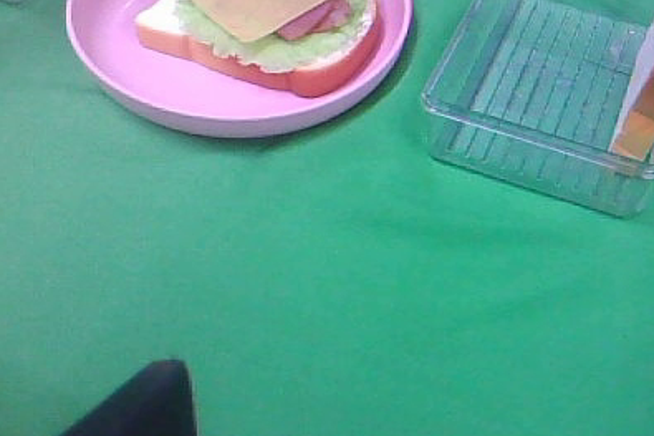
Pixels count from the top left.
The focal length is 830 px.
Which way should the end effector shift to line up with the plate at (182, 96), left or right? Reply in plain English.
From what I can see, left.

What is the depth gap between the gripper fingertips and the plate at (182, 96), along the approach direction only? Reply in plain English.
Around 37.7 cm to go.

